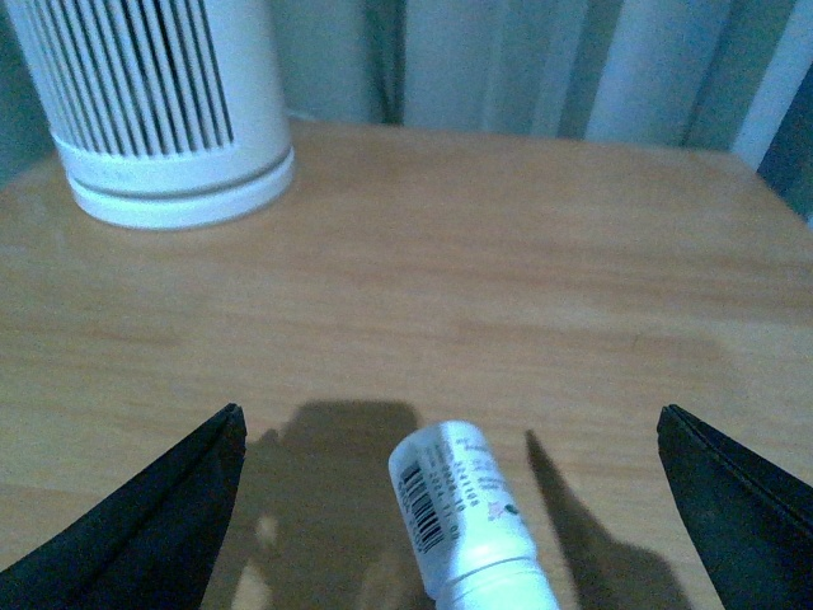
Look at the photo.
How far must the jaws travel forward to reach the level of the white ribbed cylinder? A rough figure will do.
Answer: Approximately 165 mm.
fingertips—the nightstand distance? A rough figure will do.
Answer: Around 169 mm, I'd say.
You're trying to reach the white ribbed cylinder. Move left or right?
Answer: The answer is left.
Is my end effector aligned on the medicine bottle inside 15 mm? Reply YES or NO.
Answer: NO.
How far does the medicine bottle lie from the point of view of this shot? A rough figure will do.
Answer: 117 mm or so.
